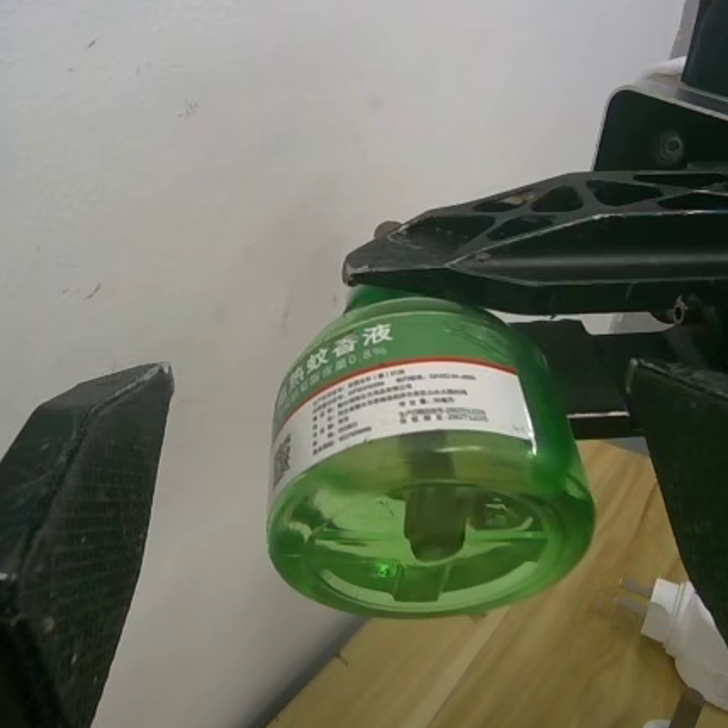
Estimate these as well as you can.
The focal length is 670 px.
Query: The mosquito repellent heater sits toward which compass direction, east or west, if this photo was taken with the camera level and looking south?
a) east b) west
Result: b
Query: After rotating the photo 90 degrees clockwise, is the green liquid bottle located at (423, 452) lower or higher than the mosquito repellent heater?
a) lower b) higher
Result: b
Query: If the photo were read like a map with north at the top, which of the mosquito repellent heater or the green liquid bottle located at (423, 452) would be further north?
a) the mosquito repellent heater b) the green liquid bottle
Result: b
